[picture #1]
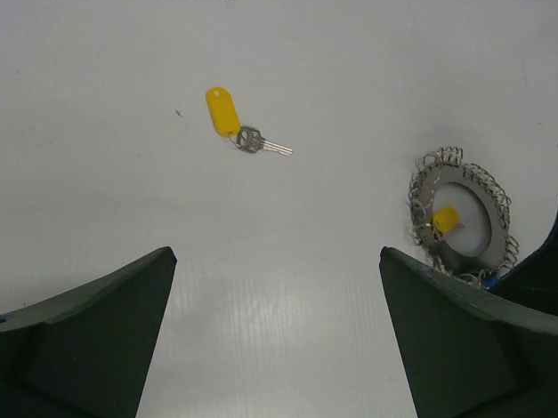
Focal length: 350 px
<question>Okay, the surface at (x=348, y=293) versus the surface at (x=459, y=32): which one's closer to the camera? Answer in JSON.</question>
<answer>{"estimate": "surface at (x=348, y=293)"}</answer>
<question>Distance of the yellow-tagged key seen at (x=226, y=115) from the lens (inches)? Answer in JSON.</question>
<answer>{"estimate_in": 12.0}</answer>
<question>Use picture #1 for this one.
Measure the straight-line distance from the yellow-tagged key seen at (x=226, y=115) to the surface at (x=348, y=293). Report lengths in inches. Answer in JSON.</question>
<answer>{"estimate_in": 7.4}</answer>
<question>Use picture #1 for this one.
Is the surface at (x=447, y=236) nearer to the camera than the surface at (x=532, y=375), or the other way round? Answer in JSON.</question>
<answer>{"estimate": "surface at (x=532, y=375)"}</answer>
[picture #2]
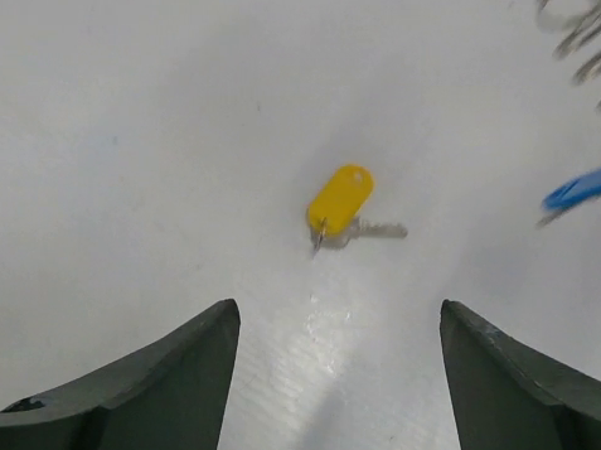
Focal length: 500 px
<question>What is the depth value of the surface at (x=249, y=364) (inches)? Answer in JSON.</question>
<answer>{"estimate_in": 8.6}</answer>
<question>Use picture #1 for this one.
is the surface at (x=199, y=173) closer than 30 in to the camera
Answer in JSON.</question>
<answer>{"estimate": true}</answer>
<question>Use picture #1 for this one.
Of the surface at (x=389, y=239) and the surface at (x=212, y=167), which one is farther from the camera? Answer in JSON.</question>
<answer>{"estimate": "surface at (x=389, y=239)"}</answer>
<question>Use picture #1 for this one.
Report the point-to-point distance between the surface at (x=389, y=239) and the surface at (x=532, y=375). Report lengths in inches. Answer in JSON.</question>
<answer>{"estimate_in": 11.3}</answer>
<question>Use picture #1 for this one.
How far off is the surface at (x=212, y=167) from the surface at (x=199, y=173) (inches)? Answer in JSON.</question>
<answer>{"estimate_in": 0.5}</answer>
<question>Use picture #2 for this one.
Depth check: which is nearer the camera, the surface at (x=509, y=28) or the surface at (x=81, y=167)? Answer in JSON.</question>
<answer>{"estimate": "surface at (x=81, y=167)"}</answer>
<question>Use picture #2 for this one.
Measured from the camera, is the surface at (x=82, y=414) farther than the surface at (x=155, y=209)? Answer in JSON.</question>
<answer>{"estimate": false}</answer>
